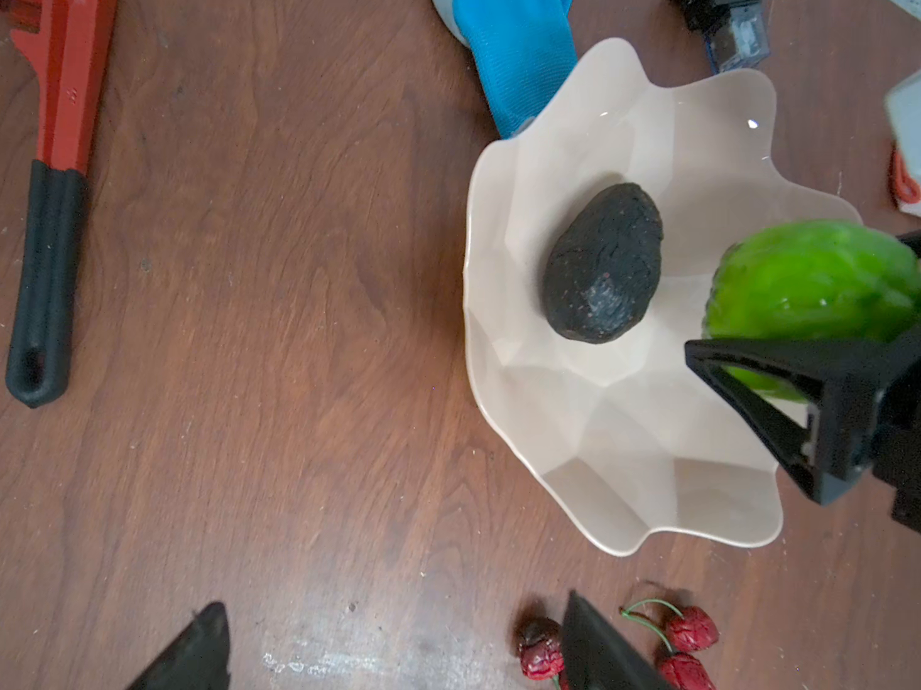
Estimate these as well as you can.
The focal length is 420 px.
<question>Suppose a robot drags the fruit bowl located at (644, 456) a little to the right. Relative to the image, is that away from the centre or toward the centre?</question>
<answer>Away from the centre.</answer>
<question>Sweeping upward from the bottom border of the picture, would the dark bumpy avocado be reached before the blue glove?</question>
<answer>Yes.</answer>
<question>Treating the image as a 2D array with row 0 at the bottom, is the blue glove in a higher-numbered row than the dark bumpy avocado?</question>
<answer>Yes.</answer>
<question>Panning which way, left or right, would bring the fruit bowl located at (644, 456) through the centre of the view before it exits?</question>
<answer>Right.</answer>
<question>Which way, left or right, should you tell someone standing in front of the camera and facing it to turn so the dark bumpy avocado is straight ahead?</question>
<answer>Left.</answer>
